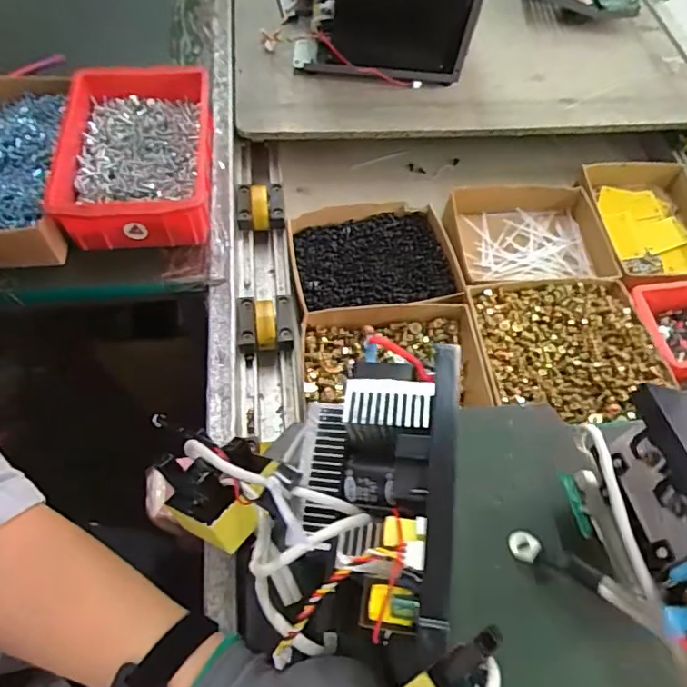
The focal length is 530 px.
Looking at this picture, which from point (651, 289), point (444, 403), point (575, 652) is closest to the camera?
point (444, 403)

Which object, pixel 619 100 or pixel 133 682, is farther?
pixel 619 100

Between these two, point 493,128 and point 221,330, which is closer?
point 221,330

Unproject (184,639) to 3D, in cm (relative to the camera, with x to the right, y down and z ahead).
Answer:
(-9.6, 17.8, 32.0)

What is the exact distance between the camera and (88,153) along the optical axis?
531mm

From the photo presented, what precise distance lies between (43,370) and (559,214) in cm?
91.7

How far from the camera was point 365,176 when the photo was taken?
2.322ft

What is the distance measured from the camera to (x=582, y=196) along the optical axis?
2.102 ft

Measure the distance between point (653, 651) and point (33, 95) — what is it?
0.74 m

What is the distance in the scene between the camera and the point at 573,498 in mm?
366

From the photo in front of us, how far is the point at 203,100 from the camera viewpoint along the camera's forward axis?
58.1 centimetres

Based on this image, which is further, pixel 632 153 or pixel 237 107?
pixel 632 153

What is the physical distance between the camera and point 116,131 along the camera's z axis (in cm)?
55.0

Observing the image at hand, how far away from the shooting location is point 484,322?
0.54 m

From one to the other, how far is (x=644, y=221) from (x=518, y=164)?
173mm

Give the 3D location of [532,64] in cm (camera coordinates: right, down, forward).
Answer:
(25.0, -36.9, 70.3)

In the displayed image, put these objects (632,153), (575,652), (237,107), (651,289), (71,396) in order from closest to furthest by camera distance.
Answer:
(575,652)
(651,289)
(237,107)
(632,153)
(71,396)

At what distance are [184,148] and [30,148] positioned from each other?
0.498 feet

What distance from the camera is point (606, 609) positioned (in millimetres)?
366

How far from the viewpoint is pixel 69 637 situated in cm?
30.8

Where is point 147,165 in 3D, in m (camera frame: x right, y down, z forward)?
(-0.198, -0.179, 0.538)

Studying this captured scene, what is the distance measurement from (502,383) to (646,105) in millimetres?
421

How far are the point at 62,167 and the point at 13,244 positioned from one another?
4.03 inches
